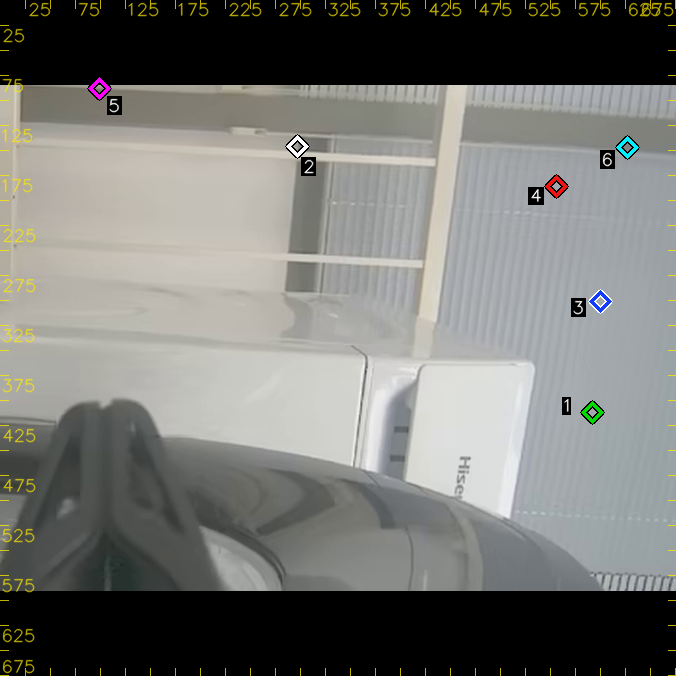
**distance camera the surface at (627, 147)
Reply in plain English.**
Seen from the camera, the surface at (627, 147) lies at a depth of 1.33 m.

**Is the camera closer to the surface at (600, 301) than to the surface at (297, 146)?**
no

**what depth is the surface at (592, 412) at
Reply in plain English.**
As far as I can tell, the surface at (592, 412) is 1.48 m from the camera.

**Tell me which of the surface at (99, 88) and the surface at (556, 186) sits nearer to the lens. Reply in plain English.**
Between the surface at (99, 88) and the surface at (556, 186), the one more in the foreground is the surface at (99, 88).

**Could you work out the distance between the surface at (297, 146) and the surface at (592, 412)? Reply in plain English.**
The distance separating the surface at (297, 146) and the surface at (592, 412) is roughly 0.74 m.

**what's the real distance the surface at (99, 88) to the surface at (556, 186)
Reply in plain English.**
Measured in 3D, the distance from the surface at (99, 88) to the surface at (556, 186) is 0.79 m.

